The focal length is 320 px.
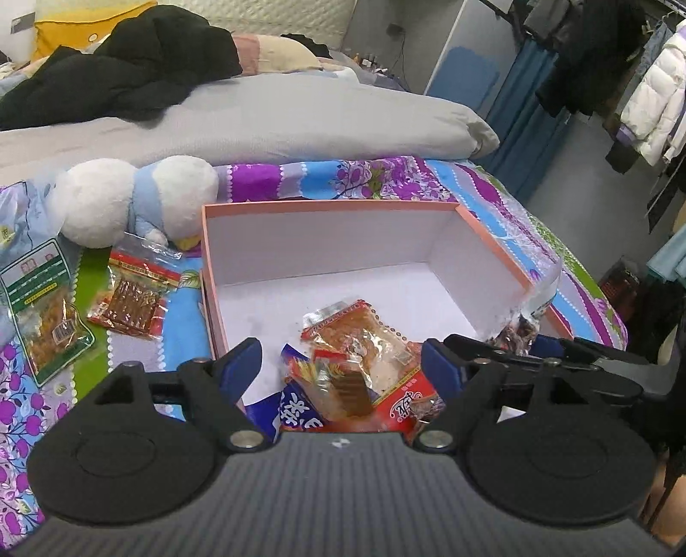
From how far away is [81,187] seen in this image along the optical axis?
0.26 metres

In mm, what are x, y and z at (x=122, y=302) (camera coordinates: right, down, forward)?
(-237, 35, 287)

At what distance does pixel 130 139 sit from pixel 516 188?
2413mm

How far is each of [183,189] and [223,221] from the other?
0.283 feet

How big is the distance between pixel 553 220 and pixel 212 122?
235.0 centimetres

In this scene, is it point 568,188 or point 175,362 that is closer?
point 175,362

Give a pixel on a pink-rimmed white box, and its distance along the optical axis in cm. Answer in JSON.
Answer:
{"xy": [329, 208], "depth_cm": 33.5}

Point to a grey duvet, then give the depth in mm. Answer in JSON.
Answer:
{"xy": [257, 115], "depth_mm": 569}

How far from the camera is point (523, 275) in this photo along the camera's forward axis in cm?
34.1

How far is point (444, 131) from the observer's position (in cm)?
80.7

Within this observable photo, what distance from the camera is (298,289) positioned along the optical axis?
15.05 inches

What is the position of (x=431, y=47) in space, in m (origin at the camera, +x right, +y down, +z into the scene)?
(0.536, -1.343, 1.554)

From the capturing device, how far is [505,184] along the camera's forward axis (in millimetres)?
2175

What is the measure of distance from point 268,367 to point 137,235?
215 mm

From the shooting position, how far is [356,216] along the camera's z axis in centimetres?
36.0

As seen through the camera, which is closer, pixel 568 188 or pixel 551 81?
pixel 551 81

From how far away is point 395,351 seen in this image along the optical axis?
338 millimetres

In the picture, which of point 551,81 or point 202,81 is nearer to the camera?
point 202,81

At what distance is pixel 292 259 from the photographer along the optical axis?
1.205ft
